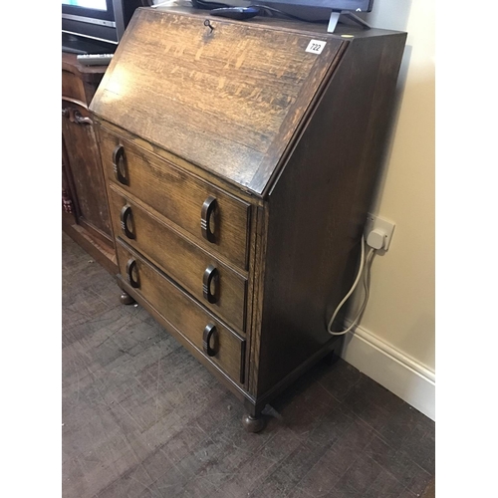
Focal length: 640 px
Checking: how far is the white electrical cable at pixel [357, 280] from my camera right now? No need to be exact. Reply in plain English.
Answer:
It's 1.9 m away.
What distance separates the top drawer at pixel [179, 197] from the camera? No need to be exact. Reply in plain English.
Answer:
Estimated at 1.7 m.
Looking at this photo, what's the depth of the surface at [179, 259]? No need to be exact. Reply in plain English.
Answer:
1.8 m, roughly.
